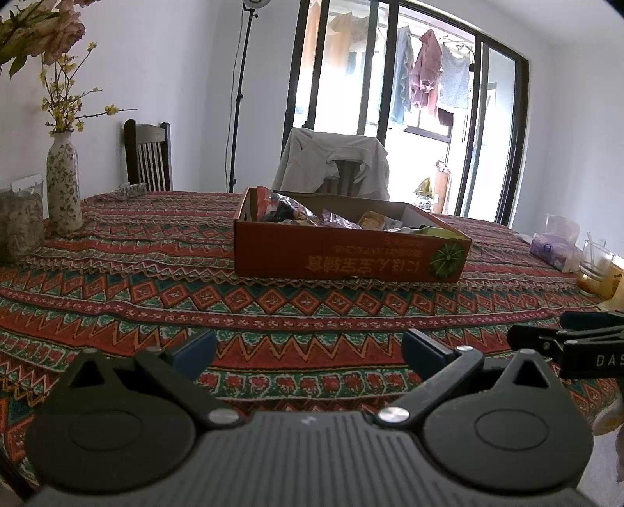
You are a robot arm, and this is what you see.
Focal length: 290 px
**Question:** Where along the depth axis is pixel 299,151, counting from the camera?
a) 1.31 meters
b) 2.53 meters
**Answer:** a)

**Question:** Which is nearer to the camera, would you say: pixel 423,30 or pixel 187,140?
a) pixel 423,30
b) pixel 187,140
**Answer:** b)

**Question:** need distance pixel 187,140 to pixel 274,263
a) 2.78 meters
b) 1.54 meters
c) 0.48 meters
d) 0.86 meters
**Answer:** b)

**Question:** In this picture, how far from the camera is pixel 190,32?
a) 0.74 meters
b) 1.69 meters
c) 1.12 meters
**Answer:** c)

